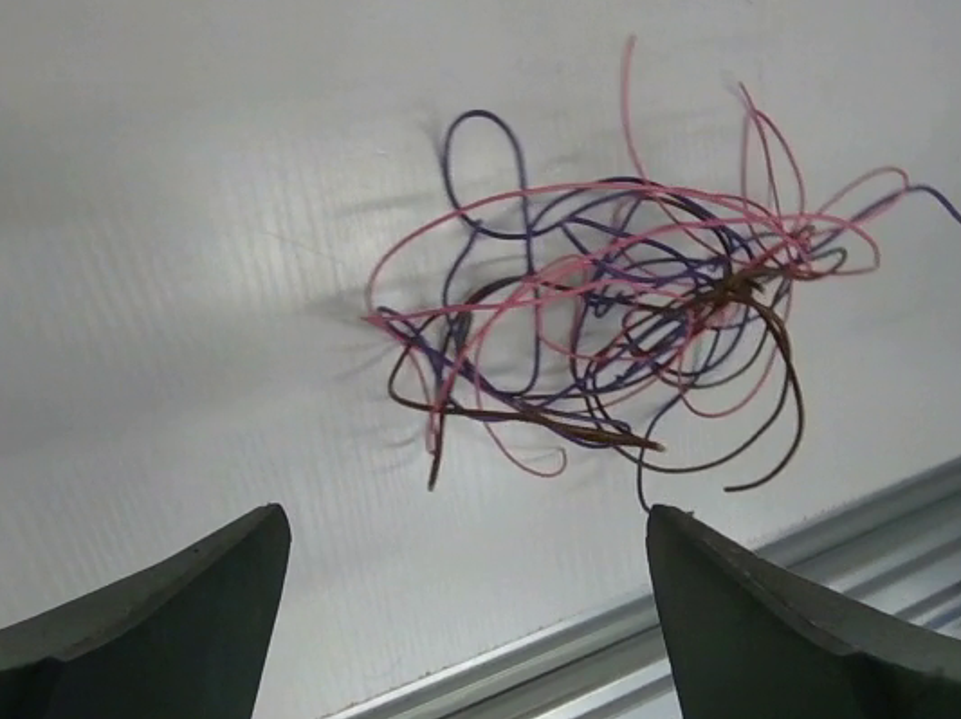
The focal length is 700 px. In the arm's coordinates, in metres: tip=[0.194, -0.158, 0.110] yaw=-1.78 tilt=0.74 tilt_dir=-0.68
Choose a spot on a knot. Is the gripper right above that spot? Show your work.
Knot: pixel (613, 301)
Going straight down, the gripper lands at: (333, 436)
Gap right in the picture: about 0.108 m
Gap up in the picture: about 0.044 m
Picture right, in the arm's axes = (cos(yaw), sin(yaw)) = (cos(-1.78), sin(-1.78)) = (-0.208, -0.978)
Picture up, in the arm's axes = (-sin(yaw), cos(yaw)) = (0.978, -0.208)
Move = gap right * picture right + gap up * picture up = 0.108 * (-0.208, -0.978) + 0.044 * (0.978, -0.208) = (0.021, -0.115) m
Goal = tip + move = (0.194, -0.158) + (0.021, -0.115) = (0.215, -0.273) m
Distance to move = sqrt(0.021^2 + (-0.115)^2) = 0.117 m
Lined up (within 0.02 m)? 0.117 >= 0.02, so no
